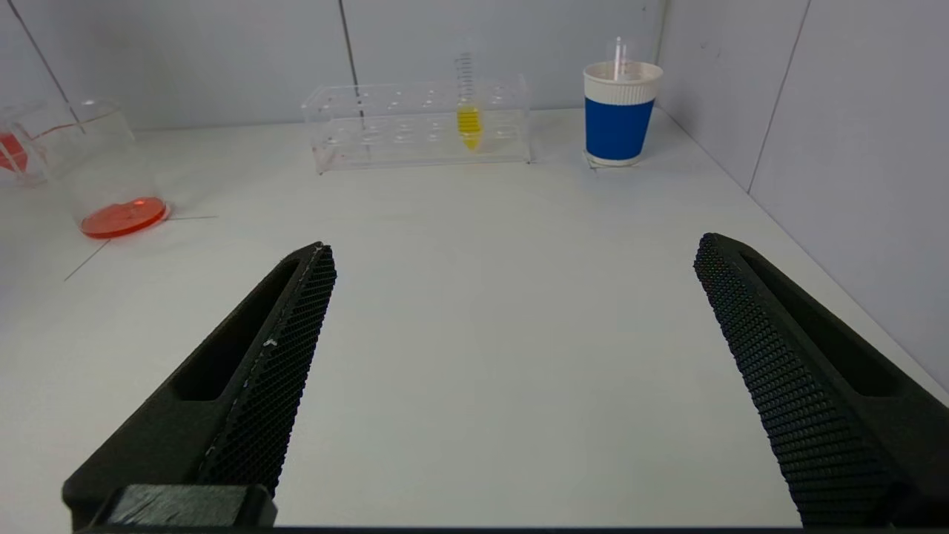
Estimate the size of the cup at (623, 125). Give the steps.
True size ≈ 10.6 cm
Endpoints: (623, 63), (623, 165)
Size in the image = 165 − 63 = 102 px
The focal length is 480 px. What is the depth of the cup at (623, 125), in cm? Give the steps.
Distance from the camera = focal length × true size / size in the image = 480 × 10.6 / 102 = 49.9 cm
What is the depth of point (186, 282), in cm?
38.0
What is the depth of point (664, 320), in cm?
32.1
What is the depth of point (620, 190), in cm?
46.8
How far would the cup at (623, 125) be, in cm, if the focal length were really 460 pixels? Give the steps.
Distance from the camera = focal length × true size / size in the image = 460 × 10.6 / 102 = 47.8 cm
